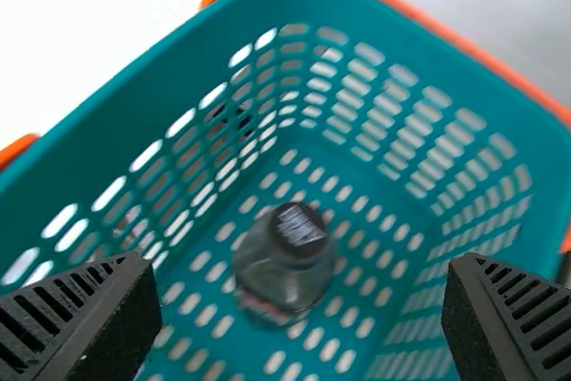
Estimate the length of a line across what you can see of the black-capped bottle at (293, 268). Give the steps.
Actual span ≈ 6.4 cm
Endpoints: (245, 236), (324, 290)
Span in the image = √((324 − 245)² + (290 − 236)²) = 96 px
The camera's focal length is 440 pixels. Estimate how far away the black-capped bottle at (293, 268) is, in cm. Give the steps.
Distance from the camera = focal length × actual span ÷ span in the image = 440 × 6.4 ÷ 96 = 29.3 cm
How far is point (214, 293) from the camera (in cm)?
40.5
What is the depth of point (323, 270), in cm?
29.3
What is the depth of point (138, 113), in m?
0.259
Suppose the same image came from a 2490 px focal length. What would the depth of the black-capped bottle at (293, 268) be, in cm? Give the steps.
Distance from the camera = focal length × actual span ÷ span in the image = 2490 × 6.4 ÷ 96 = 166.0 cm
